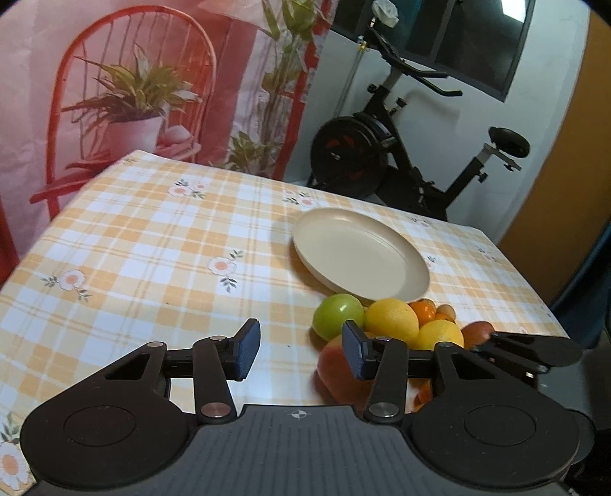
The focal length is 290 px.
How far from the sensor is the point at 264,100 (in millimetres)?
799

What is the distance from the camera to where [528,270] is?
0.759m

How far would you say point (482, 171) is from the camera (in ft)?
4.045

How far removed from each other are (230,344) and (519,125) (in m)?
1.620

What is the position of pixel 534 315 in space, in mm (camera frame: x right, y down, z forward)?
(462, 112, 410)

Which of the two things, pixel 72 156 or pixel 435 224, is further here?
pixel 435 224

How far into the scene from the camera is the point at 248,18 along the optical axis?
524 mm

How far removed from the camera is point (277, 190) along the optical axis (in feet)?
1.626

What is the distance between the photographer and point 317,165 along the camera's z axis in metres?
1.579

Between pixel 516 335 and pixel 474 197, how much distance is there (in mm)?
1424

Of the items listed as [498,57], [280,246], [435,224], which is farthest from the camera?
[498,57]

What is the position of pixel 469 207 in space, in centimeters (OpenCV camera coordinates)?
(93.5, -27.6, 134.3)

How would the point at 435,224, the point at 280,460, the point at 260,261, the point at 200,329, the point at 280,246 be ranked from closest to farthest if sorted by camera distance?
the point at 280,460
the point at 200,329
the point at 260,261
the point at 280,246
the point at 435,224

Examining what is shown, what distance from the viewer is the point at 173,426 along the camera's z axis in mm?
50

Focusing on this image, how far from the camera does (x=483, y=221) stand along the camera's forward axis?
1314 millimetres

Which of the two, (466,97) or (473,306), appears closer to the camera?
(473,306)

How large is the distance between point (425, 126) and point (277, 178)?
0.913 m

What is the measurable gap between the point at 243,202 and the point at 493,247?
629mm

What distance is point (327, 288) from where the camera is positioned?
32.6 centimetres

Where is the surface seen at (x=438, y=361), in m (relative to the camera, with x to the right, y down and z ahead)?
(0.046, 0.034, 0.081)

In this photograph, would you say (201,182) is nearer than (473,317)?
No

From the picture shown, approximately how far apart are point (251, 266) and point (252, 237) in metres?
0.057

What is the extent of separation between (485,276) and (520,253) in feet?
1.694
